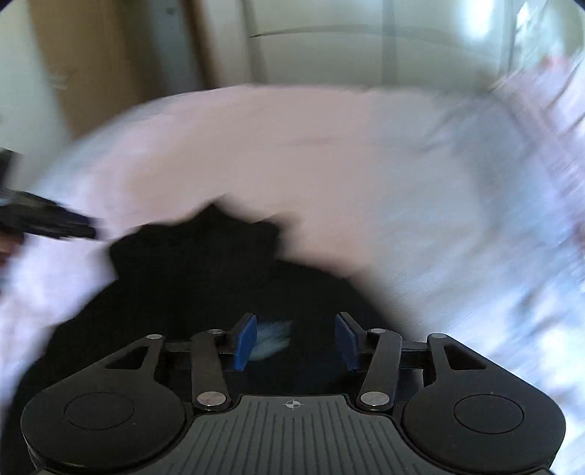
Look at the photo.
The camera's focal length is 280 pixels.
<question>How much distance lies between point (201, 363) and point (241, 467), point to point (centimetres)? Digits only.</question>
<answer>4.1</answer>
<question>Determine the distance from point (258, 449) to point (142, 394). Report lengths in centimetres. Digits only.</question>
<answer>3.3</answer>
<question>Relative to point (241, 467), how far back does point (116, 362) sit (centimetres)? Digits only.</question>
<answer>3.3</answer>
<question>Estimate the distance from the camera to point (466, 359). Report lengths in centimetres. Digits only.</question>
<answer>7.0</answer>
